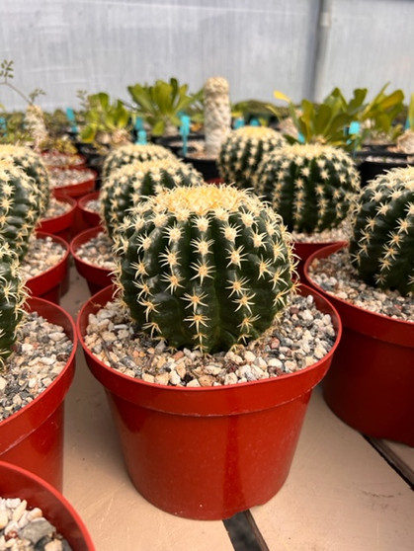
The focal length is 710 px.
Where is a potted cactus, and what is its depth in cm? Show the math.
Position in the image: (202, 350)
Endpoints: (193, 187), (210, 518)
Size in pixels = sqrt((210 - 193)^2 + (518 - 187)^2) = 331 px
Physical size ≈ 19.8 cm
Distance from the camera = focal length * physical size / size in pixels = 710 * 19.8 / 331 = 42.5 cm
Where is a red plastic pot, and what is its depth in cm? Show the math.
Position in the image: (207, 432)
Endpoints: (115, 423), (296, 440)
Size in pixels = sqrt((296 - 115)^2 + (440 - 423)^2) = 182 px
Physical size ≈ 11.0 cm
Distance from the camera = focal length * physical size / size in pixels = 710 * 11.0 / 182 = 42.9 cm
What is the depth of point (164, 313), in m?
0.42
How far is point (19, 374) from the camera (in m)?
0.43
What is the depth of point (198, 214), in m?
0.41
